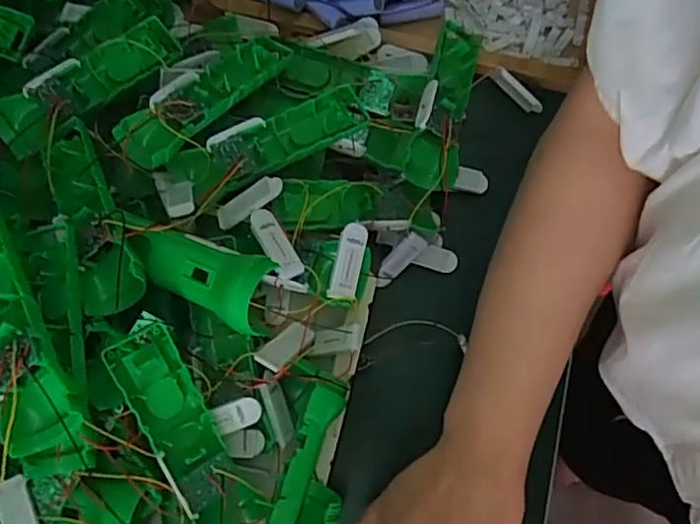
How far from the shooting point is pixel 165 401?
15.37 inches

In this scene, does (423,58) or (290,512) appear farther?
(423,58)

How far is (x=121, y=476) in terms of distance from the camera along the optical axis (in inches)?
15.31

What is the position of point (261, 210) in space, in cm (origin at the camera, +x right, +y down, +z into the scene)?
(-6.4, -3.7, 44.2)

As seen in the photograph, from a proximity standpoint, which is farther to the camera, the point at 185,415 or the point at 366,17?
the point at 366,17

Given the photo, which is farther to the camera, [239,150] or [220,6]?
[220,6]

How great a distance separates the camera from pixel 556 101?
0.55m

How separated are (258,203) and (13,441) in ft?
0.70

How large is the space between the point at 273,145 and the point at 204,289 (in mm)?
145

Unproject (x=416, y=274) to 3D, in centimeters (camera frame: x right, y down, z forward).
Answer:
(5.7, 1.0, 51.8)

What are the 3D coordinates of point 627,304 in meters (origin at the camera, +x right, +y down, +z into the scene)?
(0.138, 0.021, 0.304)

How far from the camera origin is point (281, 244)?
0.44 metres

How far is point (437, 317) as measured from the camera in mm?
511

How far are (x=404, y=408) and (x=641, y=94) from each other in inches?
12.55

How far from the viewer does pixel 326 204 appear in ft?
1.59

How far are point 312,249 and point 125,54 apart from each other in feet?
0.69

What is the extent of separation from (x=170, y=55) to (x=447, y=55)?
0.744 ft

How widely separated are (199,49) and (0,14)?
14.6 centimetres

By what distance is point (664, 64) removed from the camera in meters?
0.26

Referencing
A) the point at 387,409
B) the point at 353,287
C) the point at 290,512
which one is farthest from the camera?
the point at 387,409

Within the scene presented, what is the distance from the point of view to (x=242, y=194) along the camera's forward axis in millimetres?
451

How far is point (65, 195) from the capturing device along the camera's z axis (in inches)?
17.16

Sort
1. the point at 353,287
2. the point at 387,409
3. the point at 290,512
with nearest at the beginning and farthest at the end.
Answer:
the point at 290,512
the point at 353,287
the point at 387,409
